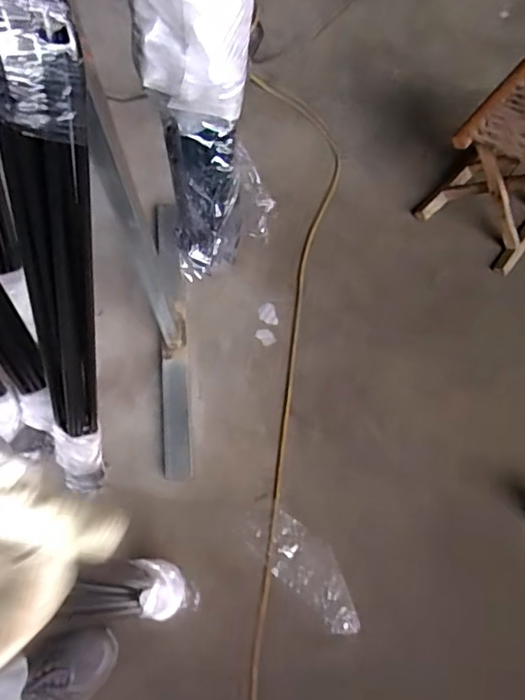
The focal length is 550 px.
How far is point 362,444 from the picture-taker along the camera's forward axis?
1.02 meters

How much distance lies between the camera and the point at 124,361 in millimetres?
1124

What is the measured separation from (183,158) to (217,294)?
0.76m

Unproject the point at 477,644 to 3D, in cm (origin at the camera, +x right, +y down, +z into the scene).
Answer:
(38.0, 52.0, 93.1)

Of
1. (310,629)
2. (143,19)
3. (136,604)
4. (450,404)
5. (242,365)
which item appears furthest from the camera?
(242,365)

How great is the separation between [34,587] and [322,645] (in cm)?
80.7

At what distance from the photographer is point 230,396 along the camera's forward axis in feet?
3.57

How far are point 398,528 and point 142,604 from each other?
1.644 feet

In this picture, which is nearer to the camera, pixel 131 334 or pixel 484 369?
pixel 484 369

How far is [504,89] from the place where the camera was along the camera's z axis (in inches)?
40.50

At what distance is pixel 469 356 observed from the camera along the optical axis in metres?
1.04

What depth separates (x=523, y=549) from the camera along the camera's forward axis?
3.167 feet

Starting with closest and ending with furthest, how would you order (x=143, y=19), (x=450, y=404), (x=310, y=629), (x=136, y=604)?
(x=143, y=19), (x=136, y=604), (x=310, y=629), (x=450, y=404)

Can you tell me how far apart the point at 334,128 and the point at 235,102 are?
102.2cm

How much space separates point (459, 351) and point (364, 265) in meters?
0.29

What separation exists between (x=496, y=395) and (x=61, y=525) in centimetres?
91.1

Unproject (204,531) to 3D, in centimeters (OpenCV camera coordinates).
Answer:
(-10.2, 32.4, 98.0)

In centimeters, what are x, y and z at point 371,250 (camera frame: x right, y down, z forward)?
(24.4, -22.1, 122.0)

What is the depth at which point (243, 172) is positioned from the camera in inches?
17.47

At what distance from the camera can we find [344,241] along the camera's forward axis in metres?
1.22

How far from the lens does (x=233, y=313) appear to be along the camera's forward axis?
3.757ft

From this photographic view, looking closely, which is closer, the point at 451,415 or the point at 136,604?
the point at 136,604
